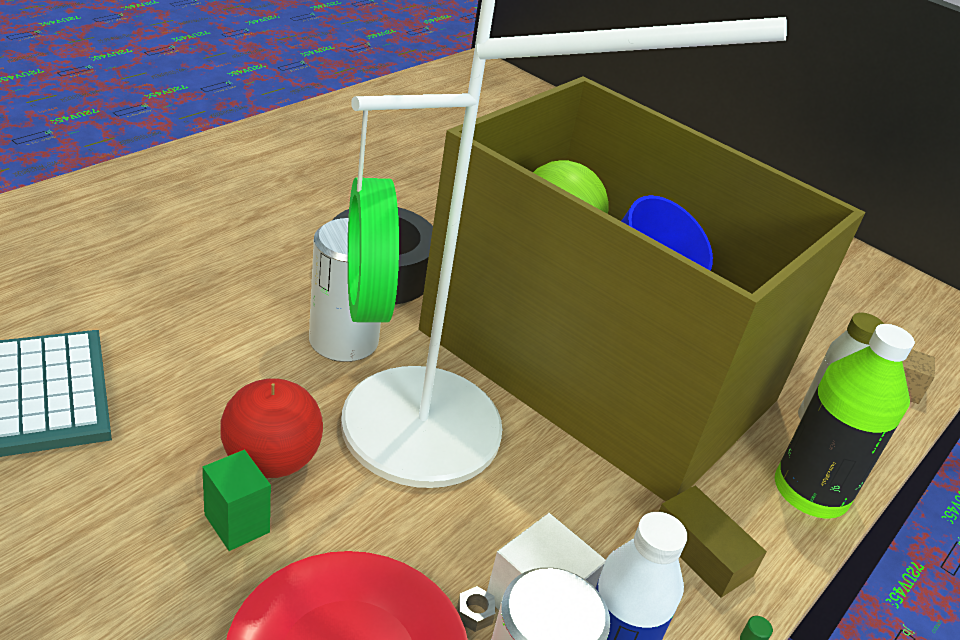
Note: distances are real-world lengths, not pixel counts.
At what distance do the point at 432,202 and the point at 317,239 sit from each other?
323 millimetres

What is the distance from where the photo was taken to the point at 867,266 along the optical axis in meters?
1.171

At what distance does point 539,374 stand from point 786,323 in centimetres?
21.5

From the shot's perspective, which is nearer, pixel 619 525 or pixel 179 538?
pixel 179 538

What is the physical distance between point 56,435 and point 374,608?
0.955ft

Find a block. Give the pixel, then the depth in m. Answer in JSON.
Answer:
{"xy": [714, 542], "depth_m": 0.749}

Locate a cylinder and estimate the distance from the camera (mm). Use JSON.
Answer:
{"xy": [757, 629], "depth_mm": 704}

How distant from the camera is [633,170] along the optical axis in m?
0.939

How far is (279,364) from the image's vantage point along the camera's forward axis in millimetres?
879

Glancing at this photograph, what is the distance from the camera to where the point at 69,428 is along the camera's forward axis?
76.4 cm

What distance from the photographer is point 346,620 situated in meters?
0.678

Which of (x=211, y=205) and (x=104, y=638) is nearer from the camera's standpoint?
(x=104, y=638)

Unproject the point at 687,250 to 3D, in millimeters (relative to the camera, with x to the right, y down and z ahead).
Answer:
(182, -61, 844)

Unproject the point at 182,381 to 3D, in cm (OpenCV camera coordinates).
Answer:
(-26.2, 5.4, 84.4)

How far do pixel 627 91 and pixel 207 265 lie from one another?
67.7cm

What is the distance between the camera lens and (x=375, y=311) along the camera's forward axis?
63.7cm

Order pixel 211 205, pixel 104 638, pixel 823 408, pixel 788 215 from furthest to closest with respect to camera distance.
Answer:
pixel 211 205 → pixel 788 215 → pixel 823 408 → pixel 104 638

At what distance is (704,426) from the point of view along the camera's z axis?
75.6cm

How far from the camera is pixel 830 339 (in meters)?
1.039
